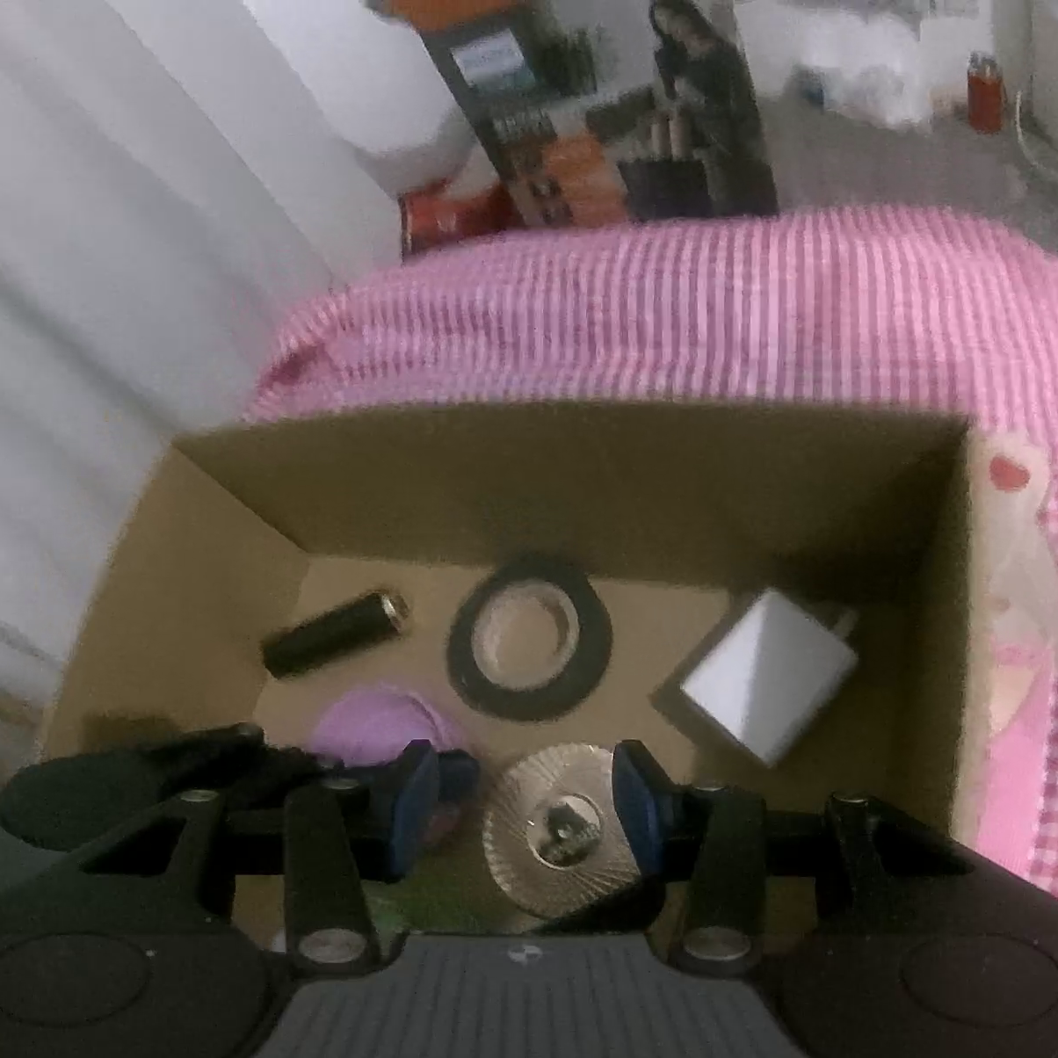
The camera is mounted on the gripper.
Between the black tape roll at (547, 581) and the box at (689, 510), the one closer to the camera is the box.
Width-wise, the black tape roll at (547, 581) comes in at 2.6 inches.
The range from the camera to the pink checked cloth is 10.0 inches.
